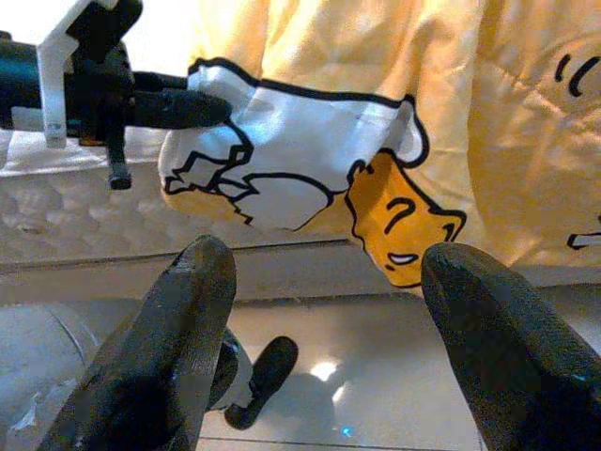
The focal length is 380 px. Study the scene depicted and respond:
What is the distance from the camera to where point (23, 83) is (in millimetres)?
214

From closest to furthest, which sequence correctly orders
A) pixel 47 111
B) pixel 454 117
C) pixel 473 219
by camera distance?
pixel 47 111, pixel 454 117, pixel 473 219

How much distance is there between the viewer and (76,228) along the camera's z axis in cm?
53.3

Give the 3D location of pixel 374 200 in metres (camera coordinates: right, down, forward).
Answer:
(0.065, -0.019, 0.341)

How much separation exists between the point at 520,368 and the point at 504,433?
1.4 centimetres

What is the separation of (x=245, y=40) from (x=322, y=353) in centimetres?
61.5

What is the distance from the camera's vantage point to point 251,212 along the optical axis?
383 millimetres

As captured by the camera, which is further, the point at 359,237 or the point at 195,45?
the point at 359,237

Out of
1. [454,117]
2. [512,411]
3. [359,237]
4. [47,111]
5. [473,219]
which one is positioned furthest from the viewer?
[359,237]

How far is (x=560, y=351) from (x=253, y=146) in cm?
27.6

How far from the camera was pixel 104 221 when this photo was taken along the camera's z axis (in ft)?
1.663

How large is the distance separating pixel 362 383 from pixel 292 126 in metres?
0.568

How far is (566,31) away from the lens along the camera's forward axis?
8.82 inches

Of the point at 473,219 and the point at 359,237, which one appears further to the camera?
the point at 359,237

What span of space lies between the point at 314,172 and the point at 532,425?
10.76 inches

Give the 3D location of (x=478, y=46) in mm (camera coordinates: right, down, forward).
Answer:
(113, -112, 243)

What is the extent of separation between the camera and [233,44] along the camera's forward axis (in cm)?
27.0

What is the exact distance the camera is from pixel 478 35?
23.6 centimetres

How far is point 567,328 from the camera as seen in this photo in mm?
66

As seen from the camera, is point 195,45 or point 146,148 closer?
point 195,45

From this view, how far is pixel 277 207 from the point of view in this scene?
368 mm

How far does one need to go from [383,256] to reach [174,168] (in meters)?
0.207

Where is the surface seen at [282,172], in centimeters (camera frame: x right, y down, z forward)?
(-1.6, -4.2, 32.8)
